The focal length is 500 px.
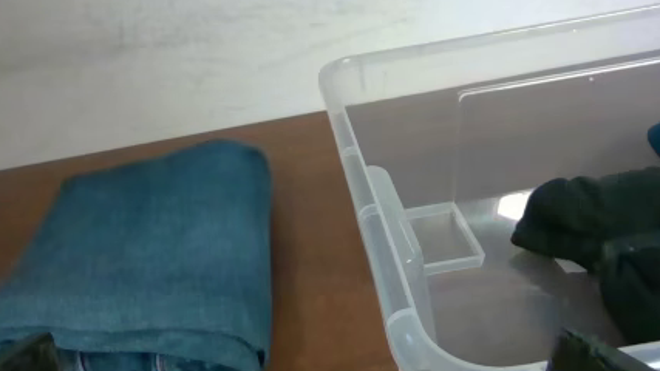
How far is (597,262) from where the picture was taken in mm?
304

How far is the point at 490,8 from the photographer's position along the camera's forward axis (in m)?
0.592

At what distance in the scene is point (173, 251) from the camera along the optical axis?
0.335 meters

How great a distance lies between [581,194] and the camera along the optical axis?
1.088 ft

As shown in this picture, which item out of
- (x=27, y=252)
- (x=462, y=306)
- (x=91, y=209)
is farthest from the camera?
(x=91, y=209)

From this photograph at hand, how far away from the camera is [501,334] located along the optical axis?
0.986ft

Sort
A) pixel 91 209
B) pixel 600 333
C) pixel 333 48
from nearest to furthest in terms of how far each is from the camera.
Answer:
pixel 600 333, pixel 91 209, pixel 333 48

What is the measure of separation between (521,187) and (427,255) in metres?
0.107

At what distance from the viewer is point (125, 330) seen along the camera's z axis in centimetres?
28.3

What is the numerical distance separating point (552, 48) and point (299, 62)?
1.022 feet

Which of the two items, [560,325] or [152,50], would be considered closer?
[560,325]

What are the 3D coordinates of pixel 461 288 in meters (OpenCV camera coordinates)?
(0.087, 0.068, 0.337)

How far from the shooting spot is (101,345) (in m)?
0.278

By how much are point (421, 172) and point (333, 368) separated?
0.556 feet

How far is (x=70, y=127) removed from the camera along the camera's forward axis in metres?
0.603

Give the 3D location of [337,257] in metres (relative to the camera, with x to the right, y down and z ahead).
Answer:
(0.005, 0.055, 0.385)

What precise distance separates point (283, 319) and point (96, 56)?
409 millimetres

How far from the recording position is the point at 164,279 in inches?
12.27

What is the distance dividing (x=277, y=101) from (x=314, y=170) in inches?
6.04

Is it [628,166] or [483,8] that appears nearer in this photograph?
[628,166]

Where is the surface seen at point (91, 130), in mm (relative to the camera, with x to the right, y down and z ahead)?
(-296, -68, 609)

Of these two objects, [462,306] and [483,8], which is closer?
[462,306]

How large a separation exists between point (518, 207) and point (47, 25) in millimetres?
524
